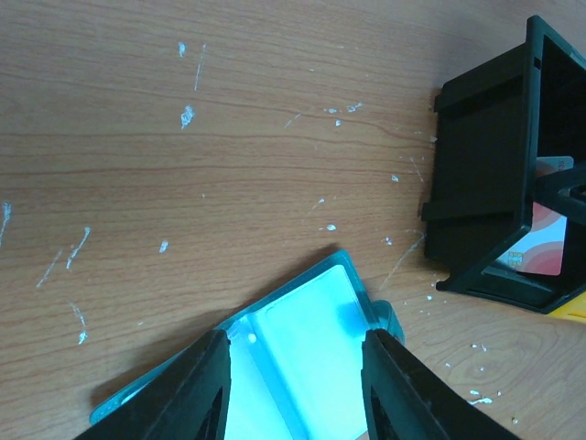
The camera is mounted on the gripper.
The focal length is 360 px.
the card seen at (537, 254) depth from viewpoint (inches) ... 11
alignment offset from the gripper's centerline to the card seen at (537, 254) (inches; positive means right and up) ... (+7, -3)
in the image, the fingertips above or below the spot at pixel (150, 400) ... above
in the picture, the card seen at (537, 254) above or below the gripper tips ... above
